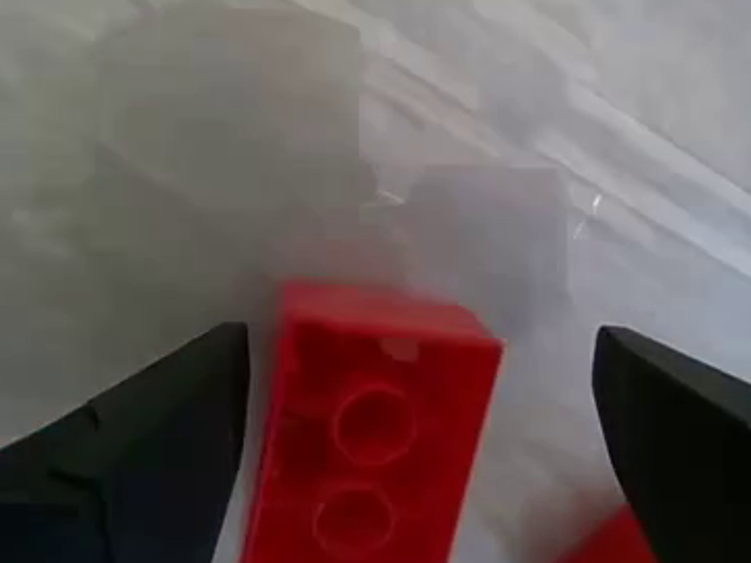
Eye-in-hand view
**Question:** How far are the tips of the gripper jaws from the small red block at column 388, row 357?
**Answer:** Approximately 1.3 cm.

